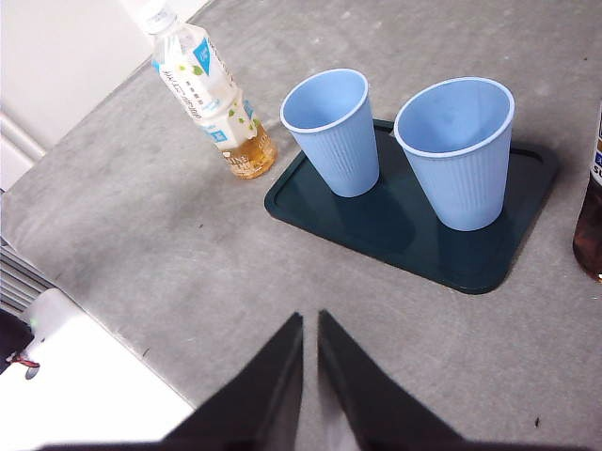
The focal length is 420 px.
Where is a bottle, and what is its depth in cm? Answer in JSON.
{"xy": [186, 61], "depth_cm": 40.1}
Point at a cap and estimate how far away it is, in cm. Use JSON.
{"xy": [157, 16], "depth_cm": 38.1}
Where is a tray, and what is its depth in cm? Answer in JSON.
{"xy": [389, 223], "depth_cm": 40.7}
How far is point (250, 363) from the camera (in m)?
0.091
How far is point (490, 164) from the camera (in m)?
0.302
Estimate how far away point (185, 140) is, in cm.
64.5
